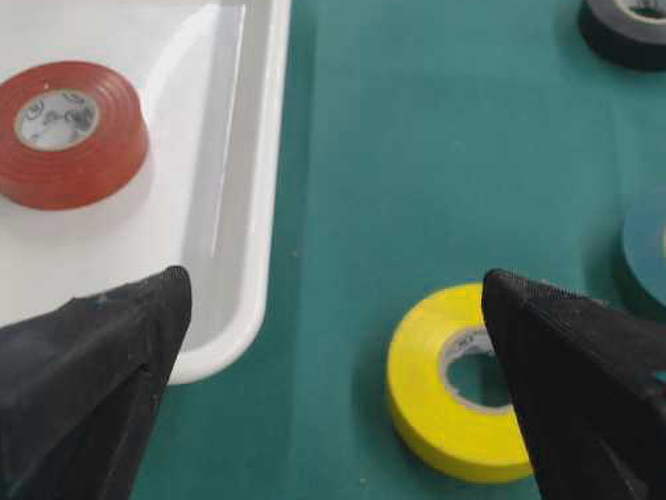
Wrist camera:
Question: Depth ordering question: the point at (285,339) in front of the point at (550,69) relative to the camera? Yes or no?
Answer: yes

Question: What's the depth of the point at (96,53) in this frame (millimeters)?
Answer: It's about 426mm away.

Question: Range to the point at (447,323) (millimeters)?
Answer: 322mm, roughly.

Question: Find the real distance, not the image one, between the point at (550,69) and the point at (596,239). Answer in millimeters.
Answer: I'd say 105mm.

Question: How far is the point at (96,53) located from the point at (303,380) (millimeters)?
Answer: Looks like 210mm.

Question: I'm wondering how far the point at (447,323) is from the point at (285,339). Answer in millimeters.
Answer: Estimated: 66mm.

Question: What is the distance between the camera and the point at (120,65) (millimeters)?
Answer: Roughly 421mm.

